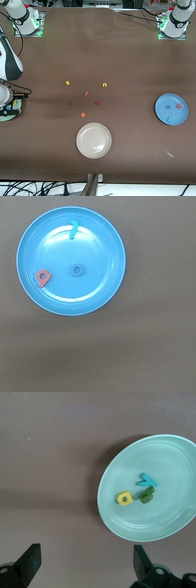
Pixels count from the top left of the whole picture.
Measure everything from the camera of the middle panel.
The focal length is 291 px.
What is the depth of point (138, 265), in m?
0.55
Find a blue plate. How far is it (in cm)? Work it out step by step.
Location: (102, 242)
Edges: (16, 261), (126, 261)
Span in pixels = 126 − 16 = 110 px
Real span ≈ 19.8 cm
Depth = focal length × real span ÷ span in pixels = 291 × 19.8 ÷ 110 = 52.4 cm
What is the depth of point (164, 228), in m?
0.54
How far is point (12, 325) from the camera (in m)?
0.57
